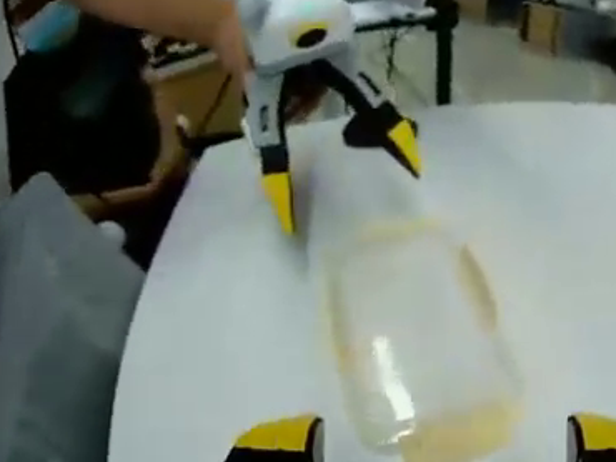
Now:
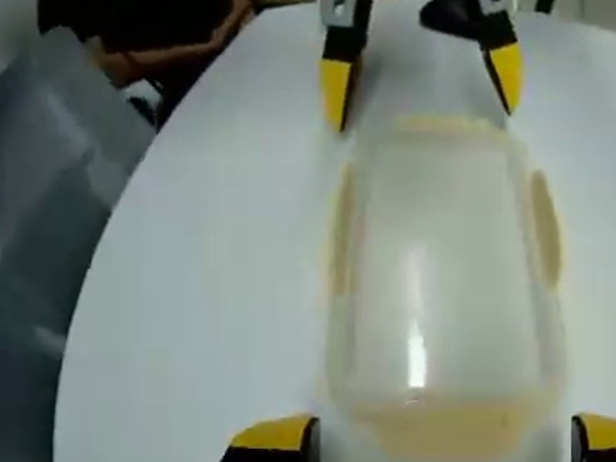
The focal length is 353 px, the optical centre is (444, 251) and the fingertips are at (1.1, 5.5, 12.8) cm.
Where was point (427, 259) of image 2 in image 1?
[399, 335]
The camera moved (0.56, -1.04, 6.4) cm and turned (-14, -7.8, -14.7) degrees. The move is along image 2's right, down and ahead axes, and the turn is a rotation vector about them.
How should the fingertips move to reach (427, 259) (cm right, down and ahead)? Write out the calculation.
In image 1: (399, 335)
Lens distortion: too large to triangulate
Depth by eye ≈ 18.3 cm
Right of the camera = (x - centre x) × depth / focal length = (427 - 444) × 18.3 / 353 = -0.9 cm
Down from the camera = (y - centre y) × depth / focal length = (259 - 251) × 18.3 / 353 = 0.4 cm
Offset = (right, down, depth) - fingertips = (-0.9, 0.4, 18.3) - (1.1, 5.5, 12.8) = (-2.0, -5.1, 5.5) cm
Would the fingertips close on that exact spot? no
